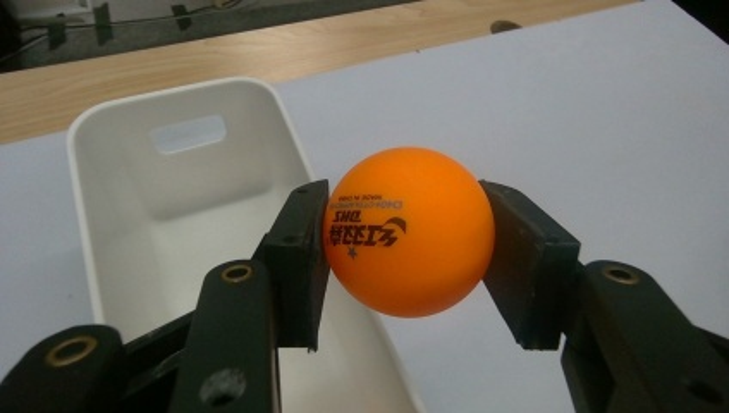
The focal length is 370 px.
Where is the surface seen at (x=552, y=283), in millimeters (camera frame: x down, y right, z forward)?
(15, 37, 73)

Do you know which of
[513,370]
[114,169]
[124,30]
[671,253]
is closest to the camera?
[114,169]

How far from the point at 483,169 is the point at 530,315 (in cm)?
25.4

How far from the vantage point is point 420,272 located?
0.075 m

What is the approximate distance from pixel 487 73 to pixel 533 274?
1.149 ft

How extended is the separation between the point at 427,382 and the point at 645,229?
22.7 cm

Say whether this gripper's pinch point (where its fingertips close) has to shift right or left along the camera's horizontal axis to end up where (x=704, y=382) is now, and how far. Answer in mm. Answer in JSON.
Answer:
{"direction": "right", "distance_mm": 34}

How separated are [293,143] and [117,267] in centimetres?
10.2

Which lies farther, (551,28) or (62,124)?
(551,28)

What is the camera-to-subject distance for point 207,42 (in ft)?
1.236

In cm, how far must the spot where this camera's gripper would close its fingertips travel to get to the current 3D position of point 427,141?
22.3

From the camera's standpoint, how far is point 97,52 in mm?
1228

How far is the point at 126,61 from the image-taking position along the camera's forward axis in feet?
1.156

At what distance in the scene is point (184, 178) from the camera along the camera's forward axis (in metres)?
0.237

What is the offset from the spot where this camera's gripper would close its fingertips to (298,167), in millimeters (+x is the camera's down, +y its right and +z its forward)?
(-22, -44, 81)

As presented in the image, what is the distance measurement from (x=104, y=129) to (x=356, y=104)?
200 millimetres

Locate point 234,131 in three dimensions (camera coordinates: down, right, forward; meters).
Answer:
(-0.046, -0.079, 0.226)

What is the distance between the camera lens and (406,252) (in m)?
0.074

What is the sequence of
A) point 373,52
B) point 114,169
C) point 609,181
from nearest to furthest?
point 114,169 → point 609,181 → point 373,52

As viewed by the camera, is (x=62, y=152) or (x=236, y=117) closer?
(x=236, y=117)

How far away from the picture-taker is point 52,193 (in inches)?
10.10

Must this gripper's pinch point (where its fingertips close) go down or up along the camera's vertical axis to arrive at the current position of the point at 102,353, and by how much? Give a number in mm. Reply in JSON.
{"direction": "down", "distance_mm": 20}

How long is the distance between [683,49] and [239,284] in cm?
58.6

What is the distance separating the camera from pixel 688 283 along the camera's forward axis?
0.286 meters

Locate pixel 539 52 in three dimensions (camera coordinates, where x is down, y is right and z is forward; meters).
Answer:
(-0.169, 0.190, 0.405)

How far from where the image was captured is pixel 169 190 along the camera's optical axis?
0.782ft
